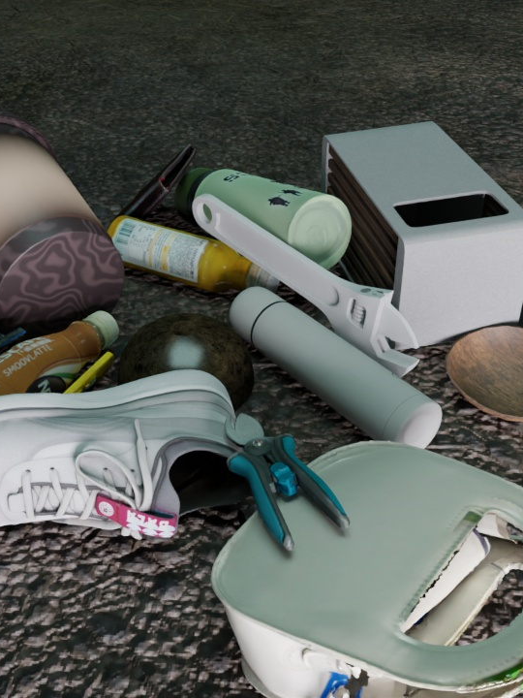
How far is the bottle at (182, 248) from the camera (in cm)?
91.1
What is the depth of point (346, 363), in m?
0.74
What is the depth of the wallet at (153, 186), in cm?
100.3
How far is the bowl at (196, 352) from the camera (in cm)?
77.5
